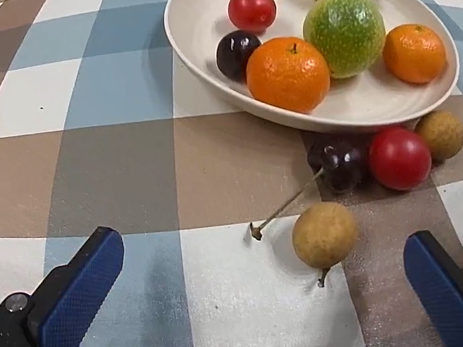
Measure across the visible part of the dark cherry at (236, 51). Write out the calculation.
Actual size: about 2.8 cm
Opposite edges: (226, 76), (245, 30)
Apparent size = sqrt((245 - 226)^2 + (76 - 30)^2) = 50 px
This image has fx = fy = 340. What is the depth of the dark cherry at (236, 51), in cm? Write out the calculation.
Distance = focal length * actual size / apparent size = 340 * 2.8 / 50 = 19.0 cm
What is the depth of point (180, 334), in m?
0.113
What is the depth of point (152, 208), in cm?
14.8
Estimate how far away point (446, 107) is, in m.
0.206
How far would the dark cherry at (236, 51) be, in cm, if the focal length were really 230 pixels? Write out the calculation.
Distance = focal length * actual size / apparent size = 230 * 2.8 / 50 = 12.9 cm
